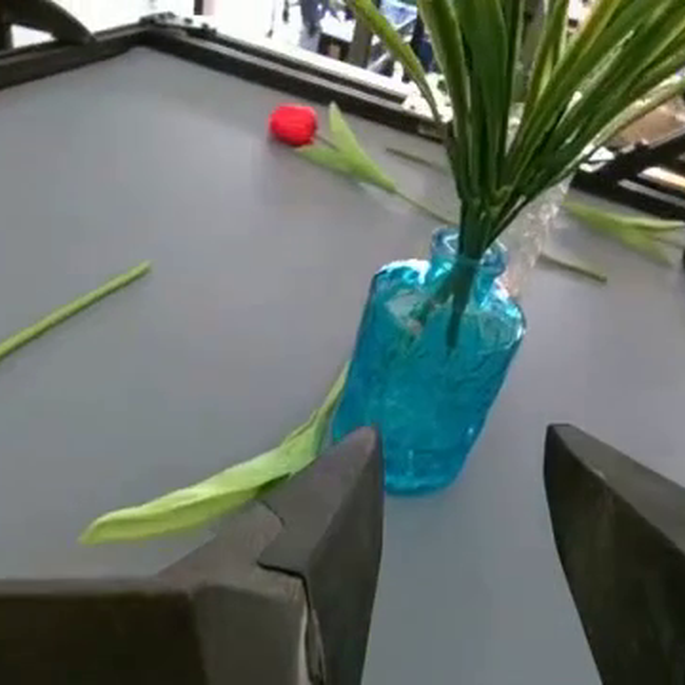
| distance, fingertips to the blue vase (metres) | 0.120 |
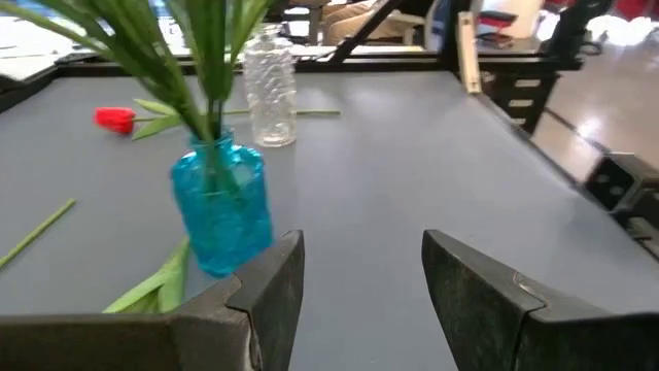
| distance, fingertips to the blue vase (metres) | 0.142 |
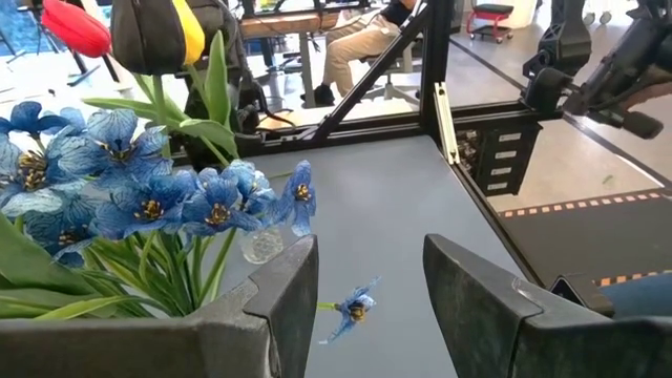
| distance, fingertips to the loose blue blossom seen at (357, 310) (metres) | 0.031 |
